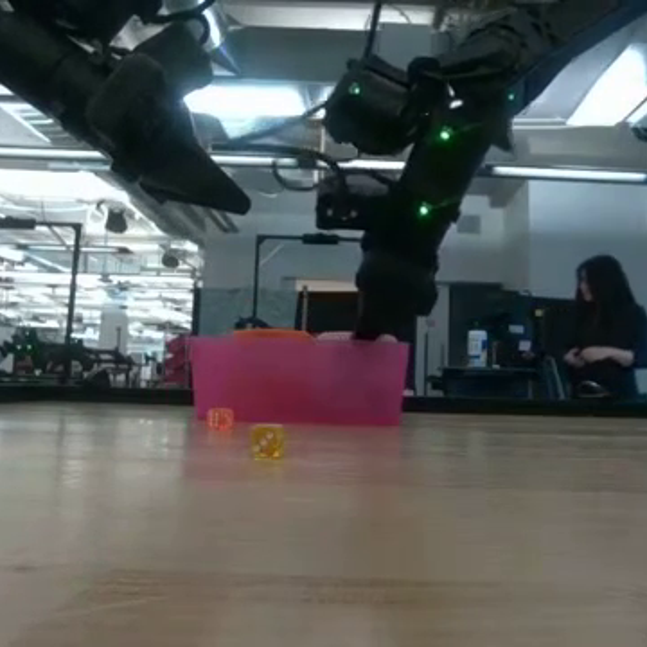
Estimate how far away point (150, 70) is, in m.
0.351
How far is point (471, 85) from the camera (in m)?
0.452
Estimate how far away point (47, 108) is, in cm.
40.7
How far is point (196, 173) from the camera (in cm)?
42.7
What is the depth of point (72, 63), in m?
0.407
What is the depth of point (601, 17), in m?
0.443
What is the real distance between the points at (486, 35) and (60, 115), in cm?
31.3
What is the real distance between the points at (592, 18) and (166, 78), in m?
0.315
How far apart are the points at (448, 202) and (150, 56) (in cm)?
23.7
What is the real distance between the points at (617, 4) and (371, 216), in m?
0.243
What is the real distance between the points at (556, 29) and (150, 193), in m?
0.349
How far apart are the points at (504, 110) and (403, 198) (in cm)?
11.1
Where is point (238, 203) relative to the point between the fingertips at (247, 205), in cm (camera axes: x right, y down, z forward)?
-0.5, 0.1, -1.1
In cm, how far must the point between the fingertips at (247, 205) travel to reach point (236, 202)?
1.3
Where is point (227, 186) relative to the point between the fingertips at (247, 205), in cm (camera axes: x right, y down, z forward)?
-1.1, -1.2, -1.5
